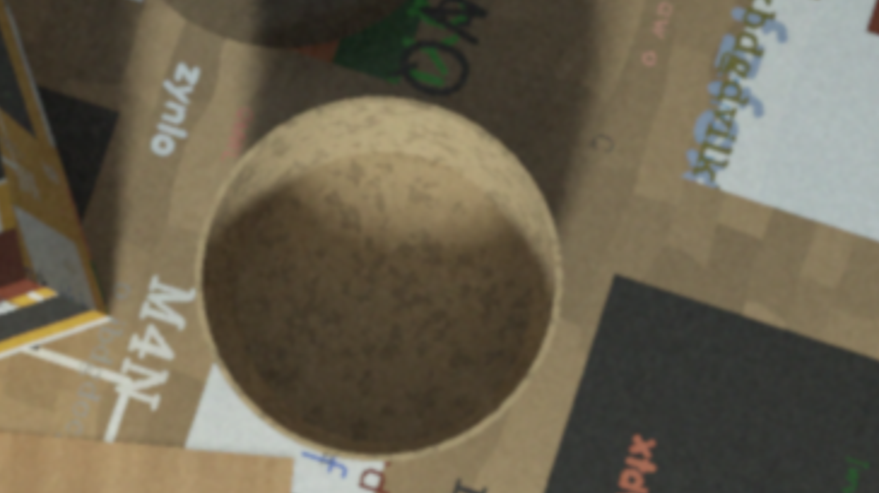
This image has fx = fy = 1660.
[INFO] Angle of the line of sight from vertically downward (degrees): 8
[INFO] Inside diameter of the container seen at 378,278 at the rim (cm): 6.3
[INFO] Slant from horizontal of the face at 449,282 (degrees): 0
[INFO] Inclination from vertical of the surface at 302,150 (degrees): 6
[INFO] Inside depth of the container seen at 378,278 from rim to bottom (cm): 3.1
